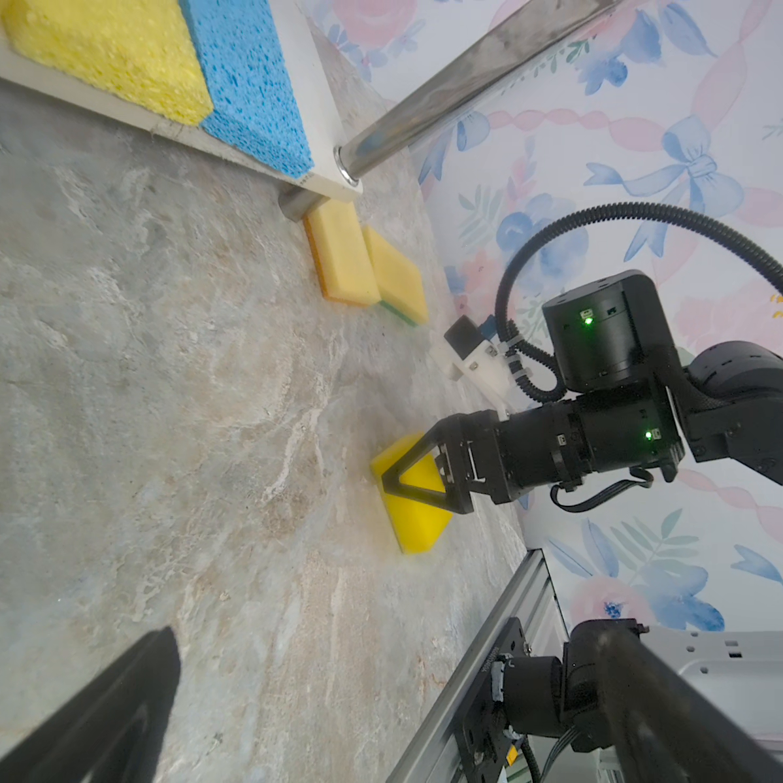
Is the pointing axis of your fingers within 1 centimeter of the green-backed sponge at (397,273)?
No.

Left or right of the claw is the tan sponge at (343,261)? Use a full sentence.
Compared with the jaws, the tan sponge at (343,261) is off to the left.

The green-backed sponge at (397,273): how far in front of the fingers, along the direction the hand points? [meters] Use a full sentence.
In the gripper's forward direction, the gap from the tips to the green-backed sponge at (397,273) measures 0.447 meters.

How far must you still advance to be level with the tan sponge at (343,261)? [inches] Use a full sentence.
To be level with the tan sponge at (343,261), the gripper must still advance 13.9 inches.

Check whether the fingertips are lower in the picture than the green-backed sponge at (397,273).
Yes.

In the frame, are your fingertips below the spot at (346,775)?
No.

